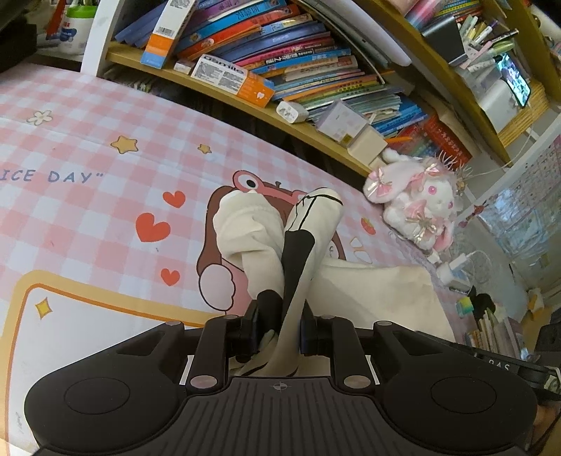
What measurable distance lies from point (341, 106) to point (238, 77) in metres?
0.201

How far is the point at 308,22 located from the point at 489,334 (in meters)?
0.700

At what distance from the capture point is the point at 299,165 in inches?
17.34

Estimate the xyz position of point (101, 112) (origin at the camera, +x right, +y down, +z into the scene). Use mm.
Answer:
(-239, -172, 257)

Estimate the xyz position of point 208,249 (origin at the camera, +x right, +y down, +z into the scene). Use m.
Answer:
(-0.067, 0.007, 0.237)

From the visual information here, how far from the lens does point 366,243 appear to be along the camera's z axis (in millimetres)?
412

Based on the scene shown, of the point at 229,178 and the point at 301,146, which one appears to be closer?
the point at 229,178

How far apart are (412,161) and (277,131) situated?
11.11 inches

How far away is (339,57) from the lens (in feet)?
1.325

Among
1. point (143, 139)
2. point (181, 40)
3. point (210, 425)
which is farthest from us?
point (181, 40)

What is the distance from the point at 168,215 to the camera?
23.4 centimetres

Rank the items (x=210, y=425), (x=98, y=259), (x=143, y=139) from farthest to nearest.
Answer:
(x=143, y=139), (x=98, y=259), (x=210, y=425)

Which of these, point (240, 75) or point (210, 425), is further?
point (240, 75)

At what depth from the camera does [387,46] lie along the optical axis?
296 millimetres

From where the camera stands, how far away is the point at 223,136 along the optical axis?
0.369 meters

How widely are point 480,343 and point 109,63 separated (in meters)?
0.894

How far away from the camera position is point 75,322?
0.438 ft

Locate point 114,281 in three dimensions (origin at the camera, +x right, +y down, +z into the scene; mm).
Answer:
(-126, 31, 169)

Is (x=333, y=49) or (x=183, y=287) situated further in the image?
(x=333, y=49)

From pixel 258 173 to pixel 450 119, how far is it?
0.478 m

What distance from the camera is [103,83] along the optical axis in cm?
29.0

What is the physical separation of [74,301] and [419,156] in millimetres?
673

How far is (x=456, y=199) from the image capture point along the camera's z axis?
1.492ft
